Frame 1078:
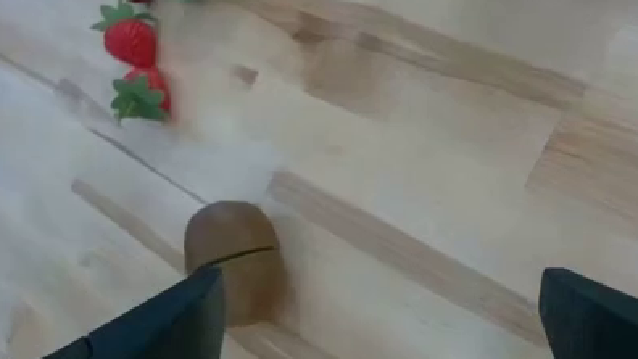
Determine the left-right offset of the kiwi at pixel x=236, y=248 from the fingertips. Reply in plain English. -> Close to 2.6 inches to the left.
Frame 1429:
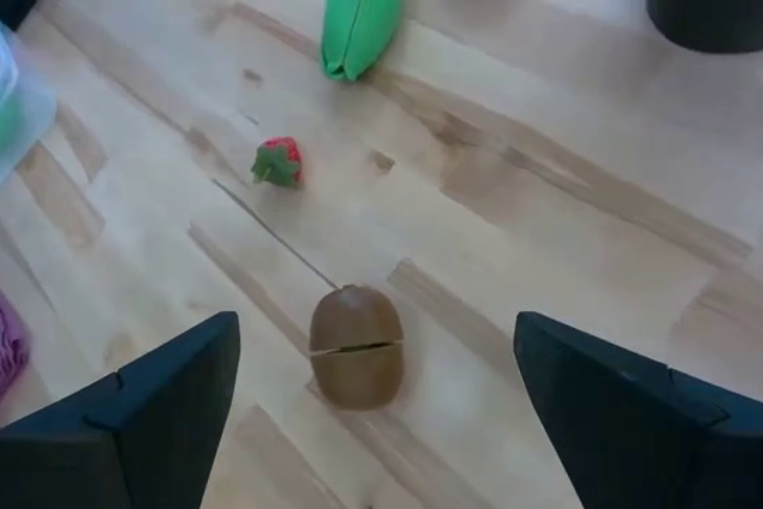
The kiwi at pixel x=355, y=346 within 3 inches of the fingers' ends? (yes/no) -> no
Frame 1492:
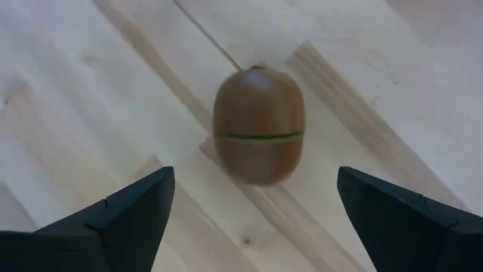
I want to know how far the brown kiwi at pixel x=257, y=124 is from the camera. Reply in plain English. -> Depth: 4.7 inches.
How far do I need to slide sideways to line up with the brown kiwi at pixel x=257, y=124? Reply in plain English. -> 0.1 inches to the left.
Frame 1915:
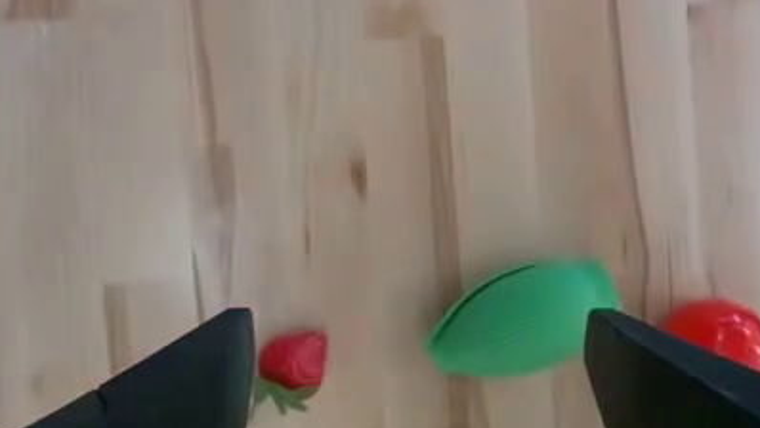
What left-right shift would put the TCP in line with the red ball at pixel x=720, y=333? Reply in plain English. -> Probably 6.0 inches to the right.
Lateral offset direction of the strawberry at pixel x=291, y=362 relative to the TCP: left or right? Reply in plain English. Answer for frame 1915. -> For the strawberry at pixel x=291, y=362, it's left.
